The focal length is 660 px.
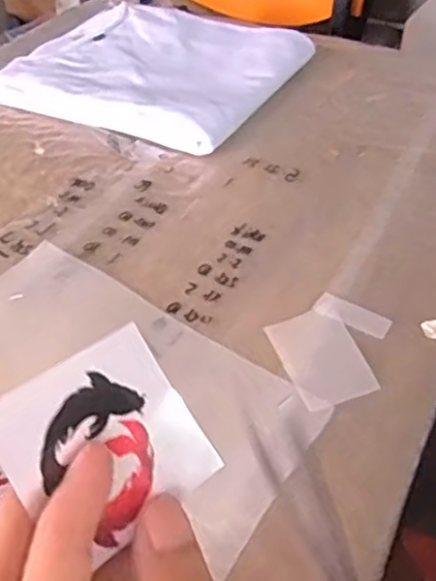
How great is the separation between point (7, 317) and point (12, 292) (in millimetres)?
22

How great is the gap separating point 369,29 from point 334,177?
822 mm

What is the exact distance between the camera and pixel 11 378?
1.361ft

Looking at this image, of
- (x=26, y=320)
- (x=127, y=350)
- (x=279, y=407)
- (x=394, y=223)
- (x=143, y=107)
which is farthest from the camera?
(x=143, y=107)

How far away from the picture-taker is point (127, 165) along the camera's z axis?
55.7 cm

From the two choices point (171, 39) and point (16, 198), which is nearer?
point (16, 198)

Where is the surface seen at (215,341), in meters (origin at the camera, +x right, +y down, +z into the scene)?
(-0.001, 0.032, 0.424)

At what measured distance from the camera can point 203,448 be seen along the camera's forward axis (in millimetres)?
198

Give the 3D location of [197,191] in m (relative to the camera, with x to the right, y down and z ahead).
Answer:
(-0.017, -0.081, 0.533)

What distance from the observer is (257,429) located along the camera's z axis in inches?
14.71

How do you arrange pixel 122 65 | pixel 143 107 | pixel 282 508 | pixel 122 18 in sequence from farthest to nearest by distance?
pixel 122 18 → pixel 122 65 → pixel 143 107 → pixel 282 508

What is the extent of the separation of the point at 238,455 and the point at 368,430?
7.3cm

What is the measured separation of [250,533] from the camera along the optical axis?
333 mm

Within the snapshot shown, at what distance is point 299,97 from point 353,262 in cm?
23.0

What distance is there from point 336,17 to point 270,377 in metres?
0.925

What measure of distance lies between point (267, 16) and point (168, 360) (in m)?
1.011

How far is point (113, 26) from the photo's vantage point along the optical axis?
71.8cm

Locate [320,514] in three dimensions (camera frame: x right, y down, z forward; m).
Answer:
(0.051, 0.111, 0.337)

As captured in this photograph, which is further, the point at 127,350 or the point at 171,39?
the point at 171,39

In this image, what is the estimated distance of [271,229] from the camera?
19.46 inches

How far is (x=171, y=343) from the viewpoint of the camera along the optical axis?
0.428 metres

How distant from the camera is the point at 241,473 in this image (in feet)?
1.168

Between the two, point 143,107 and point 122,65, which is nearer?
point 143,107
